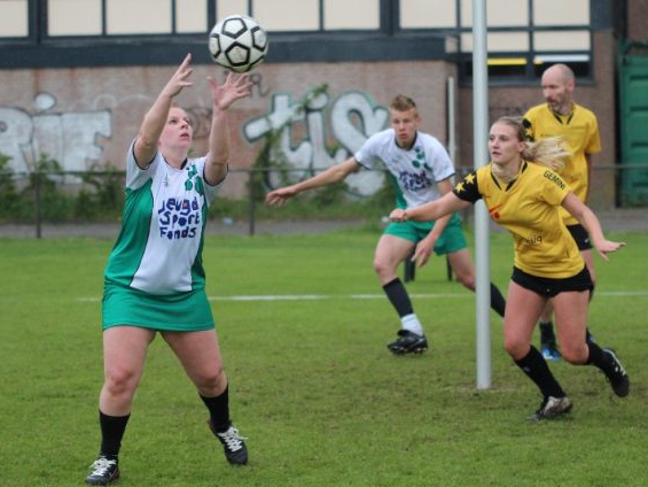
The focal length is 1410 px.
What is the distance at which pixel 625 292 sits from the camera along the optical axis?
17.1m

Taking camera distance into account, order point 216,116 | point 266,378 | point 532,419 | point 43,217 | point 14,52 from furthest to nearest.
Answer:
point 14,52, point 43,217, point 266,378, point 532,419, point 216,116

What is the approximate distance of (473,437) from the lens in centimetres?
823

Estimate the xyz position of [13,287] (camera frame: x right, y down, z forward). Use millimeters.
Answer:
(-4115, 585, 18578)

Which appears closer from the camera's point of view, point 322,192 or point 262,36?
point 262,36

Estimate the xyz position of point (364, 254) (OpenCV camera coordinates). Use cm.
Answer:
(68, 18, 2387)

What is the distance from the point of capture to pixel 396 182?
12.4 m

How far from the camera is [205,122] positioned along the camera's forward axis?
3438cm

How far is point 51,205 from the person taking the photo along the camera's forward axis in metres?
29.3

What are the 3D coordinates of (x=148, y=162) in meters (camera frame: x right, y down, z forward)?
(-0.88, -0.41, 7.04)

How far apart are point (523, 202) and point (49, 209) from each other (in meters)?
21.9

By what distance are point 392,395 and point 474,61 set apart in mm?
2418

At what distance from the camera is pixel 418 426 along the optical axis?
8598 millimetres

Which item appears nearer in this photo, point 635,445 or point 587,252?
point 635,445

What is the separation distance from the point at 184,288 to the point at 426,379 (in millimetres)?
3606

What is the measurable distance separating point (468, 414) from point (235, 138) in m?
26.0

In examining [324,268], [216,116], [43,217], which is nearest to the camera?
[216,116]

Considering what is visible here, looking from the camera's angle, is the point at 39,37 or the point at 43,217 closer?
the point at 43,217

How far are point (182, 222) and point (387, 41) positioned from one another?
1070 inches

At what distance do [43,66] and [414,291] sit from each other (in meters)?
19.6

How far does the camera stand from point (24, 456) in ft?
25.5

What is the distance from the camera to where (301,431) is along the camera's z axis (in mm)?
8523

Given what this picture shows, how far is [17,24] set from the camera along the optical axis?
116ft
